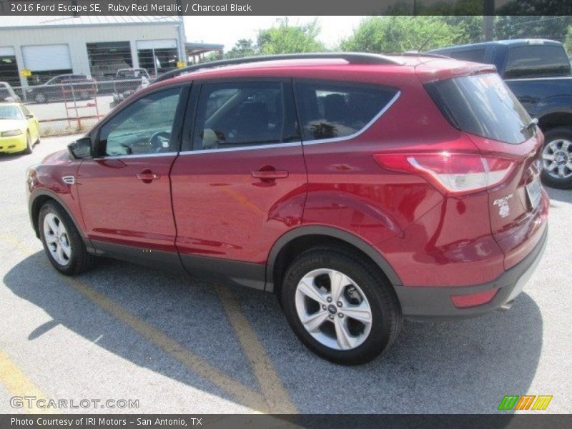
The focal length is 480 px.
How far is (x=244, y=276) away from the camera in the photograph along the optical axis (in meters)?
3.32

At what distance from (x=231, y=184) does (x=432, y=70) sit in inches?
55.5

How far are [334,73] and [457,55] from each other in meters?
5.40

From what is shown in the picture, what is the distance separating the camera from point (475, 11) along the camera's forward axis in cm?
4219

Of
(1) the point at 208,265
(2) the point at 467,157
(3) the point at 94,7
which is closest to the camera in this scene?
(2) the point at 467,157

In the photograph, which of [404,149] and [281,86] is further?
[281,86]

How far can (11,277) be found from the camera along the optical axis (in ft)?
15.4

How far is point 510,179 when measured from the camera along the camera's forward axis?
262 centimetres

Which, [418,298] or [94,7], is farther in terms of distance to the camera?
[94,7]

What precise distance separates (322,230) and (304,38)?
137 feet

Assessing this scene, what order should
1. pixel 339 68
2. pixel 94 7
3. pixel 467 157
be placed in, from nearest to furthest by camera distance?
pixel 467 157, pixel 339 68, pixel 94 7

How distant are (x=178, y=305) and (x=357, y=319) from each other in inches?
66.7

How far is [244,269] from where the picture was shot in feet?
10.8

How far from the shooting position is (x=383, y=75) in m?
2.75

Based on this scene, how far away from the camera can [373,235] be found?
264cm

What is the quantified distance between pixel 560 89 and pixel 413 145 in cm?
480

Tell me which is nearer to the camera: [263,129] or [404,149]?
[404,149]

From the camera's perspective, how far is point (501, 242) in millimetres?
2570

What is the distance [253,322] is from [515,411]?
1.82 m

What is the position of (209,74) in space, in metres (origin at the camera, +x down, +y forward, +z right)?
(-1.00, 3.45, -0.55)

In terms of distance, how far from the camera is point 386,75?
108 inches

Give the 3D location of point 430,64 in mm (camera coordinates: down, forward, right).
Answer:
(-903, 2904, 873)

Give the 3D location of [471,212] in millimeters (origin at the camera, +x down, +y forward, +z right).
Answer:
(-9, 2471, 952)
